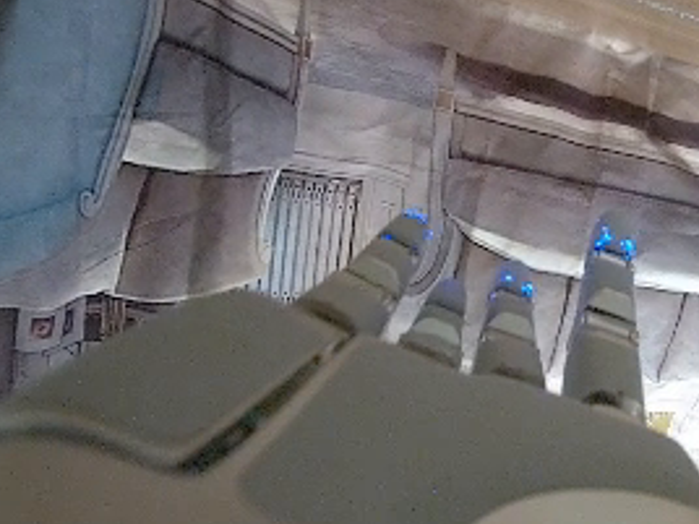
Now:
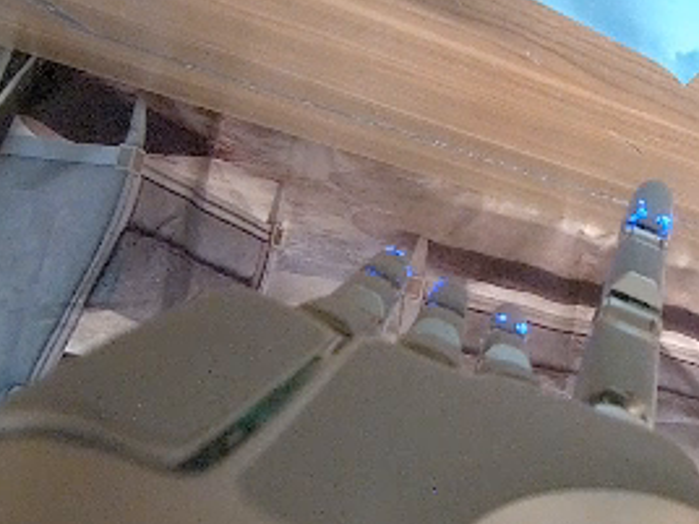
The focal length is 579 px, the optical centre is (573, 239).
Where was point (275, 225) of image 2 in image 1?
[303, 37]
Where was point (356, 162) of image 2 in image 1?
out of view
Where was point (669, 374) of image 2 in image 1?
[690, 192]
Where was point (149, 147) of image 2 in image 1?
out of view
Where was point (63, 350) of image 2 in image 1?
[121, 159]
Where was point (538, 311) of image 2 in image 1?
[564, 126]
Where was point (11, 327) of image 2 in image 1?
[70, 135]
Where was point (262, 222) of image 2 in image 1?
[290, 34]
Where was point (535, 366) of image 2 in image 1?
[564, 179]
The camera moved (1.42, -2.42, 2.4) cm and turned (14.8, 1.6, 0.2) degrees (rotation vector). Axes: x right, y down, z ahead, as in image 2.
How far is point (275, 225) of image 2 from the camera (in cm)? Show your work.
In image 1: (303, 37)
Lens distortion: small, but non-square pixels can throw off triangulation
Estimated depth: about 70.1 cm
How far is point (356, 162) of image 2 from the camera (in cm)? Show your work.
In image 1: out of view, so can't triangulate
Estimated depth: about 73.1 cm
